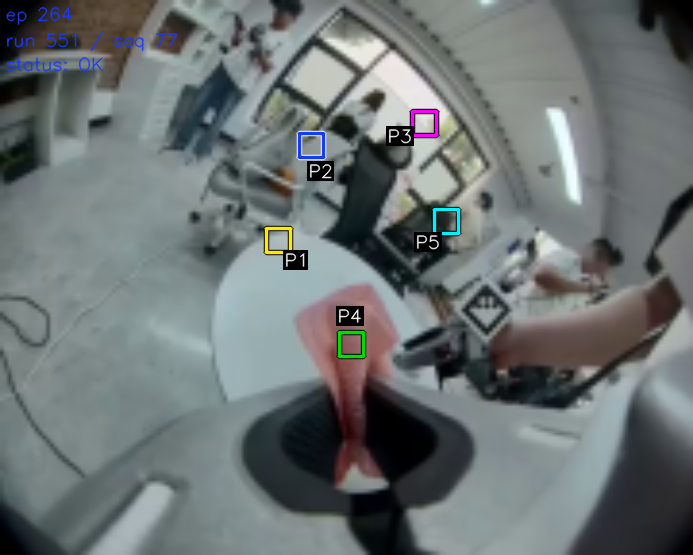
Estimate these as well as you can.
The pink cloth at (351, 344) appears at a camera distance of 0.09m.
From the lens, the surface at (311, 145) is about 1.01m away.
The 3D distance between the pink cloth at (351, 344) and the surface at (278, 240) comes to 0.31m.
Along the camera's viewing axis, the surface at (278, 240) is 0.35m out.
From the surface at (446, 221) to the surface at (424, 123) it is 2.30m.
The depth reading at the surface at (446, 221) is 1.60m.
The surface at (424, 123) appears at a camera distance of 2.48m.
